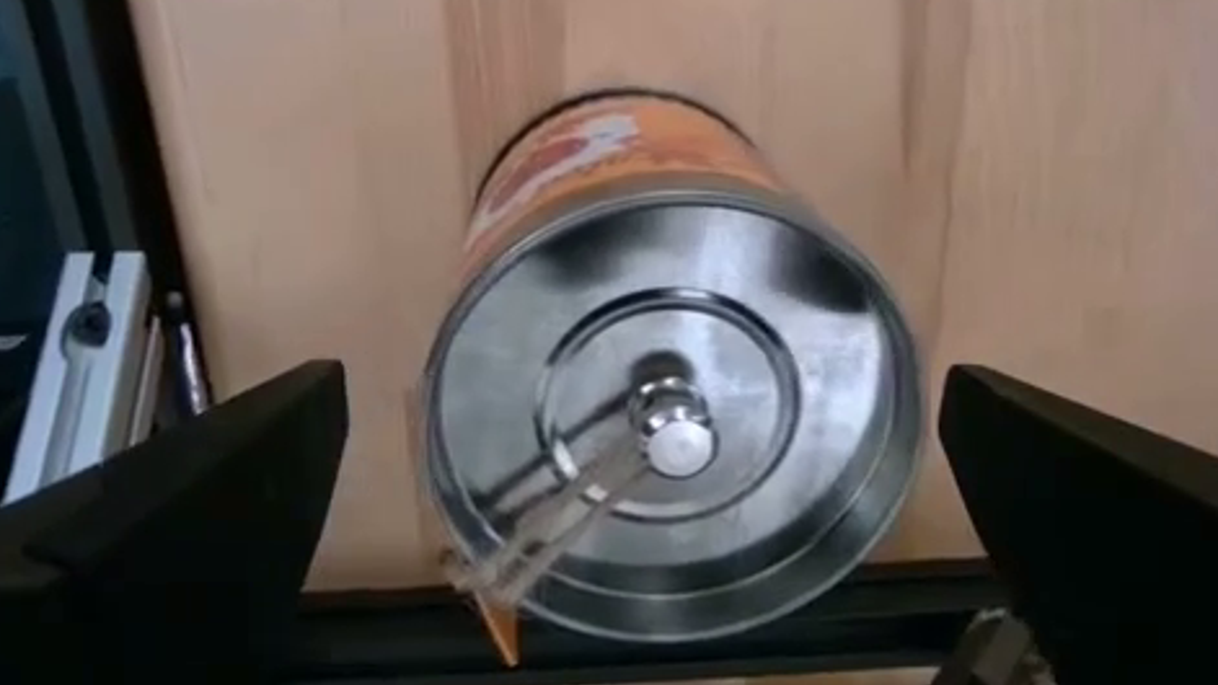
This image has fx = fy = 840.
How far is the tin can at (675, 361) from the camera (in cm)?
12.8
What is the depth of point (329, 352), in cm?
22.4
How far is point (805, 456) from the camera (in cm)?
13.1
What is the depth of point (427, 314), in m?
0.219
